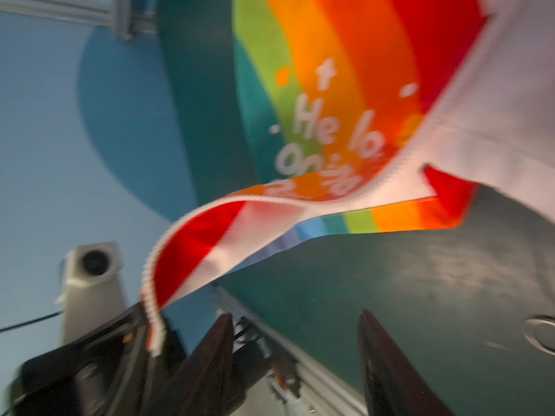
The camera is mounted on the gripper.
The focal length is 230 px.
Looking through the camera, the surface at (115, 180) is about 62.3cm away.
The 3D distance between the surface at (392, 87) and the surface at (306, 328) comes to 32.1cm.
The vector from the surface at (416, 285) to the surface at (410, 21) has a length of 18.2cm.
The z-distance from the camera to the surface at (410, 21) is 12.7cm.
The distance from the camera to the surface at (416, 285) comes out to 19.5cm.
